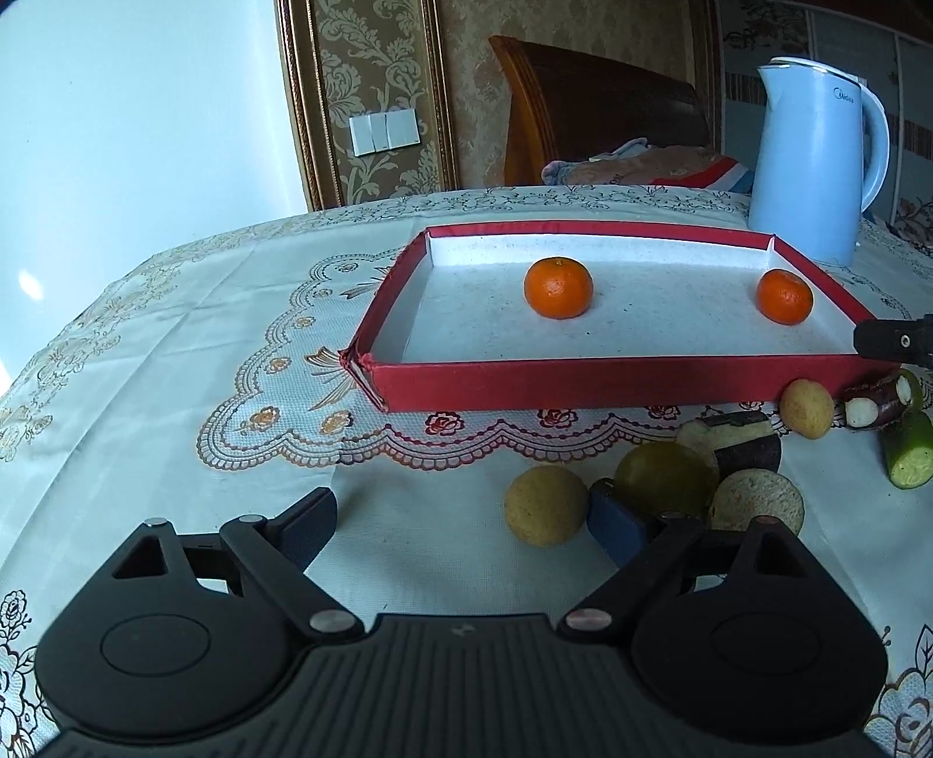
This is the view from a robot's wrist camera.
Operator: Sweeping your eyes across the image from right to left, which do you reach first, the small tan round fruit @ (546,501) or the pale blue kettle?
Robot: The pale blue kettle.
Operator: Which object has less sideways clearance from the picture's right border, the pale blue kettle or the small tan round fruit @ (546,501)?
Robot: The pale blue kettle.
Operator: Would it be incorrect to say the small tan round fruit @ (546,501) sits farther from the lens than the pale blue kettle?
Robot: Yes.
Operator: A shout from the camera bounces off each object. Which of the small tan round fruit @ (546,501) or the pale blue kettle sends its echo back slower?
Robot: The pale blue kettle.
